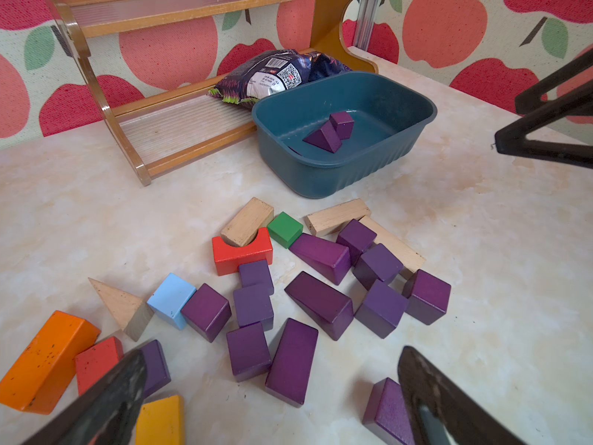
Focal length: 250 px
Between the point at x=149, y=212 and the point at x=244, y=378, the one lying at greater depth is the point at x=149, y=212.
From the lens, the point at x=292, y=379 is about 187 mm away.
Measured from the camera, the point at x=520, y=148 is 200 mm away.
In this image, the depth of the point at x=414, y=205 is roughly 341 mm.
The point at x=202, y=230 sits 282 mm from the camera.
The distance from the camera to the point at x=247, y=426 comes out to 184 mm.
